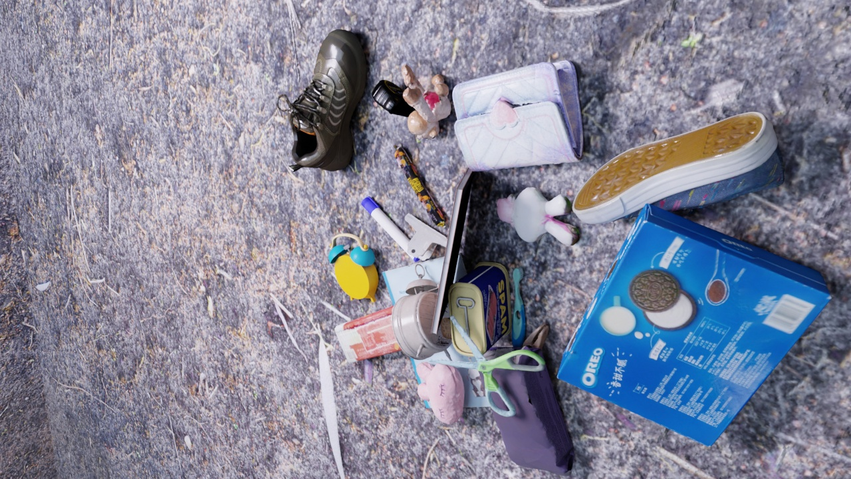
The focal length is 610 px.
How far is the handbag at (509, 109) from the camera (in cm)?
78.8
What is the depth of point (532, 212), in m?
0.802
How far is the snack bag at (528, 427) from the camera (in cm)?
89.6
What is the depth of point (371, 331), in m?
1.054
